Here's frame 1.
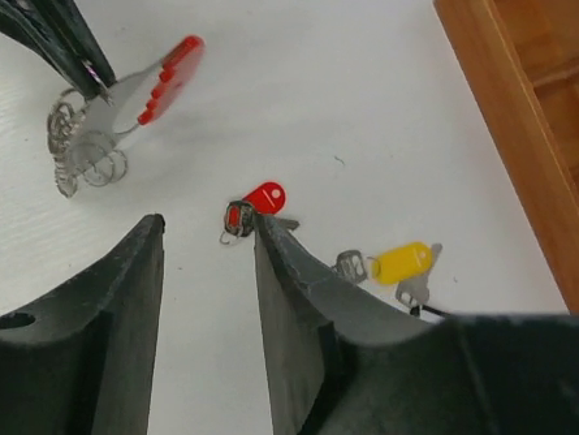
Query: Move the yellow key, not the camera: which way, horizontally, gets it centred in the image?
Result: left
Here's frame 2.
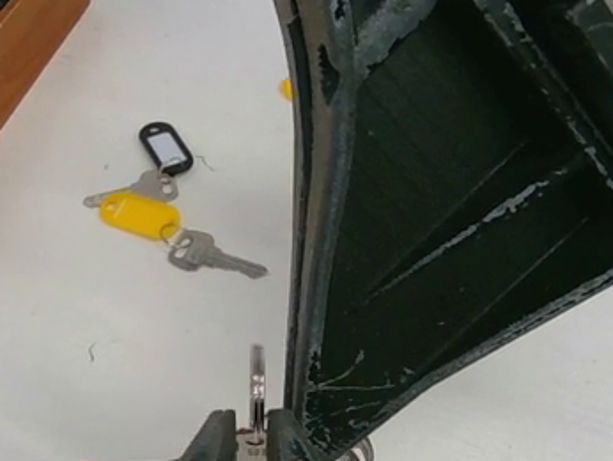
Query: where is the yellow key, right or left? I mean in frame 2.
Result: left
